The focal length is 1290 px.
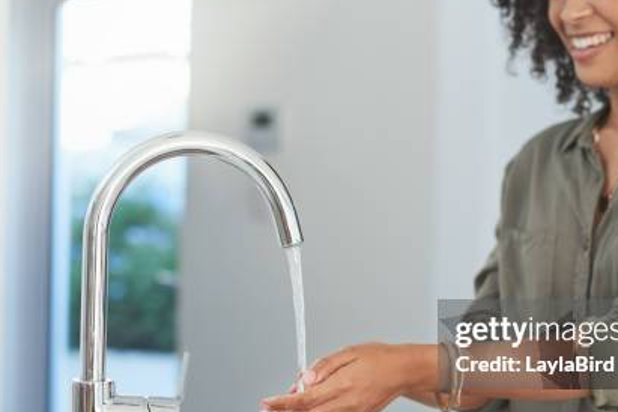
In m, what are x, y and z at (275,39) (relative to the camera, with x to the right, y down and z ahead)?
(-0.09, -0.45, 3.53)

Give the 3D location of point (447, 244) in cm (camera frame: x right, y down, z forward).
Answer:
(33, 9, 310)

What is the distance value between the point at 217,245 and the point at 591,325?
235cm

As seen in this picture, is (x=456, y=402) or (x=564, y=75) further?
(x=564, y=75)

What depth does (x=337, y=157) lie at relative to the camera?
334cm

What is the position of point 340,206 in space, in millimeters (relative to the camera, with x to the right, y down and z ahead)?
(81, 2, 3315)

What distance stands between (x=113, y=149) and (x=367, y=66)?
1342 mm

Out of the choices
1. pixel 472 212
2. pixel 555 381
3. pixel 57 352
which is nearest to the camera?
pixel 555 381

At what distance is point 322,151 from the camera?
3.38m

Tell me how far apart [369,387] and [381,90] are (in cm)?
200

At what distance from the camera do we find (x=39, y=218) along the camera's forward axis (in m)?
4.47

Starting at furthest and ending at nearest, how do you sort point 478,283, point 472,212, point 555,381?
point 472,212, point 478,283, point 555,381

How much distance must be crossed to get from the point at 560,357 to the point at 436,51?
5.70 feet

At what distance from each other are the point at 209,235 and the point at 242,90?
42 centimetres

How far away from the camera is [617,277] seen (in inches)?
62.6

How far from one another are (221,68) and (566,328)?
2.28 metres

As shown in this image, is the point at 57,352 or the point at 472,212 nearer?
the point at 472,212

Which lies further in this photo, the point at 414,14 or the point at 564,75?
the point at 414,14

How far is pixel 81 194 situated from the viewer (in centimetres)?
447

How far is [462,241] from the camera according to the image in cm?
309

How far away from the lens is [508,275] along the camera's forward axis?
1.77 m

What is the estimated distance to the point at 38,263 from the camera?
4450 millimetres

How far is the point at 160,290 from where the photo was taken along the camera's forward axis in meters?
4.56
